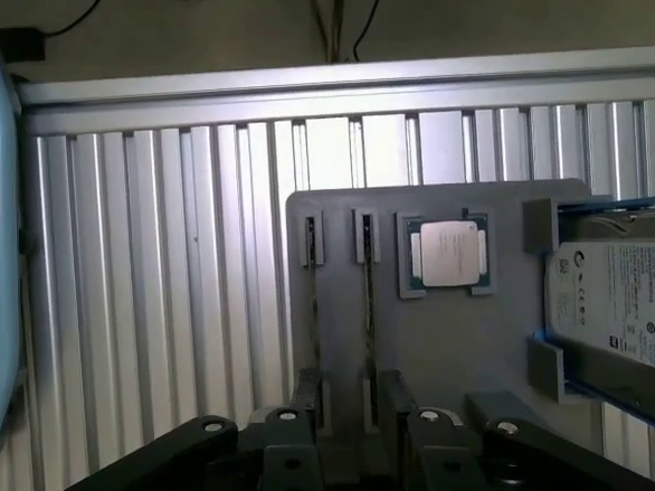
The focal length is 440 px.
estimated depth of the ribbed metal table at pixel column 160, row 286	12.1 inches
distant one of the hard drive at pixel column 618, row 299, the grey holder at pixel column 451, row 353	The grey holder
nearer of the spot at column 424, row 16 and the spot at column 167, row 466	The spot at column 167, row 466
depth of the square silver processor at pixel column 448, row 253	11.3 inches
the spot at column 83, row 247 z-depth	12.0 inches
